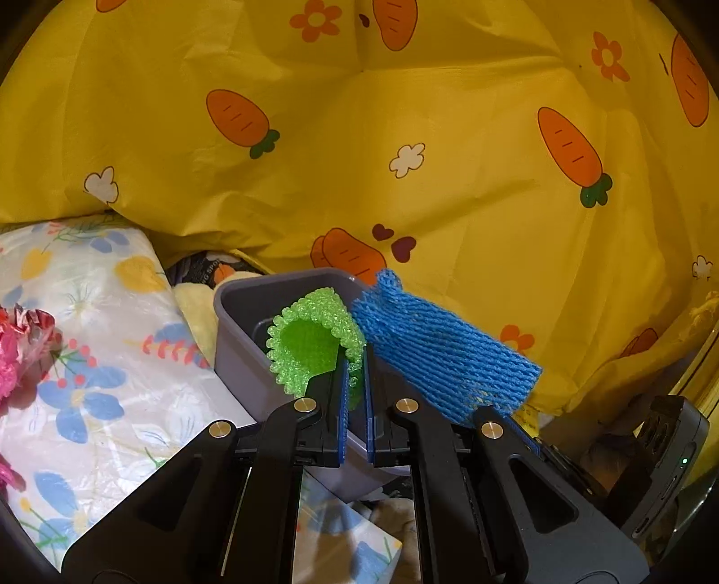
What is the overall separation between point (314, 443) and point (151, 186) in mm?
438

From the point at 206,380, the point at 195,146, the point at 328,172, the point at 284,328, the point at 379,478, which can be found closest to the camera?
the point at 284,328

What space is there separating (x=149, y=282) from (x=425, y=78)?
521mm

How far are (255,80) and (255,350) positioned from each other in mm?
422

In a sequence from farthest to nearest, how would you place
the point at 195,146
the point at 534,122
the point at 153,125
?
1. the point at 195,146
2. the point at 534,122
3. the point at 153,125

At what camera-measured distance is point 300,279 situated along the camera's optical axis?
33.2cm

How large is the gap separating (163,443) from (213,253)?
42.1 cm

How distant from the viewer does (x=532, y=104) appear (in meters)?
0.28

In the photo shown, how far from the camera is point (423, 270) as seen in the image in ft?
1.51

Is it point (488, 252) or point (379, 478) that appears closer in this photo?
point (379, 478)

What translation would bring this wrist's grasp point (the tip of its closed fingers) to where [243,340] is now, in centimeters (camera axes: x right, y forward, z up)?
(-8.3, 5.8, -0.6)

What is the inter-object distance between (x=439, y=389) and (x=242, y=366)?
15.8 centimetres

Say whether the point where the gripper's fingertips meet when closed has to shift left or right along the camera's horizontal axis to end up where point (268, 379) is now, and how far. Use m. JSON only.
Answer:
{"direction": "left", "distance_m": 0.065}

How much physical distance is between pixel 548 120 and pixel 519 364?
0.37m

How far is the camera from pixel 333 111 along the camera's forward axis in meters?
0.44

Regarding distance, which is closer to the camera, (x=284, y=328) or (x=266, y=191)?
(x=284, y=328)

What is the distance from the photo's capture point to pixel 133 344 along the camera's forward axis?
0.663ft

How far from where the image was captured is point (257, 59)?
1.011 ft

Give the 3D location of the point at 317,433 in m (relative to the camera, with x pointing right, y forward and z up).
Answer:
(-0.011, 0.069, -0.042)

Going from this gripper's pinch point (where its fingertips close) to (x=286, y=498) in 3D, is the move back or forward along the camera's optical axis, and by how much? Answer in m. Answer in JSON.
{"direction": "back", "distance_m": 0.086}

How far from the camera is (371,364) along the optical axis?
0.10m

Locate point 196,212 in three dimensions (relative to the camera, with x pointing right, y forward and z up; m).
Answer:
(-0.288, 0.422, 0.134)

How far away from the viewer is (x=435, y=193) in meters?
0.40

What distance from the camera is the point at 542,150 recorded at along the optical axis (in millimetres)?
299

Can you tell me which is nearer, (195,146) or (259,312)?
(259,312)

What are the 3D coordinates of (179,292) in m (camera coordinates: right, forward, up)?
(-0.274, 0.363, -0.010)

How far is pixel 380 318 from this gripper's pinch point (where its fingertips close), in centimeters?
11.3
